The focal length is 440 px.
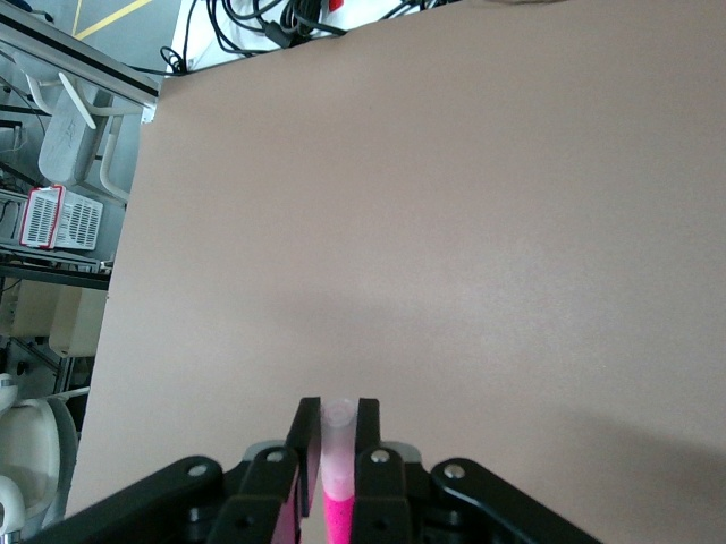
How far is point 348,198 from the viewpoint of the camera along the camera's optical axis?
0.44m

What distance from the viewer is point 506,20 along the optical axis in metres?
0.37

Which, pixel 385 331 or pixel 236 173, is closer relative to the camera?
pixel 385 331

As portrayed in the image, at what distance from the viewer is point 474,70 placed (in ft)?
1.24

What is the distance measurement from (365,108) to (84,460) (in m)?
0.66

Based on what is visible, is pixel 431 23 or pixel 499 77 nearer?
pixel 499 77

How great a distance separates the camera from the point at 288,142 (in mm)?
507

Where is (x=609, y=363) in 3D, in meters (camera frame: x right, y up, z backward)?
(0.159, -0.056, -0.285)

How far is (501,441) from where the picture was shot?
1.040 feet

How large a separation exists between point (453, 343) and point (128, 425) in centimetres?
50.1

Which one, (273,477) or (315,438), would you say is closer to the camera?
(273,477)

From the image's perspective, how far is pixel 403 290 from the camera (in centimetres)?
38.6

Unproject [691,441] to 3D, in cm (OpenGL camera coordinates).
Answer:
(19.0, -9.6, -25.5)

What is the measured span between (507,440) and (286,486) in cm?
25.1

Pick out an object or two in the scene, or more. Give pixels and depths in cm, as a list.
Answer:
- pink marker (336, 475): 15.8 cm

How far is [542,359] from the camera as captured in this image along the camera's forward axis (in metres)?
0.31

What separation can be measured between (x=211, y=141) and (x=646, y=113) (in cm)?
50.9

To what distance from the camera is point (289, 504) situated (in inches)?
4.08
